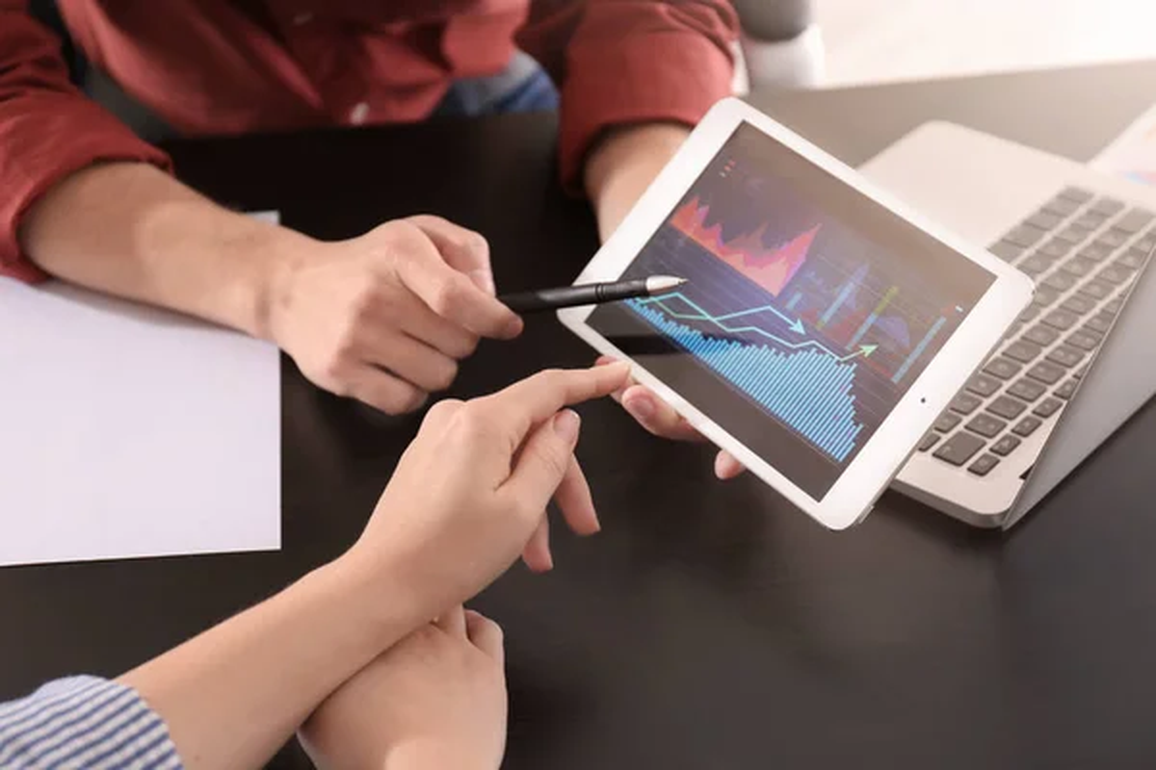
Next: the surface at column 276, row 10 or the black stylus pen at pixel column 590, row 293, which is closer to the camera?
The black stylus pen at pixel column 590, row 293.

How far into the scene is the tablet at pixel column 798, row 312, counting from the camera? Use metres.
0.954 m.

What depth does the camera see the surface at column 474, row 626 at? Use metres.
0.909 m.

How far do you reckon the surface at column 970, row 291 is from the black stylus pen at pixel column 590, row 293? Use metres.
0.211 m.

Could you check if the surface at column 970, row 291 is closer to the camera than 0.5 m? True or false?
False.

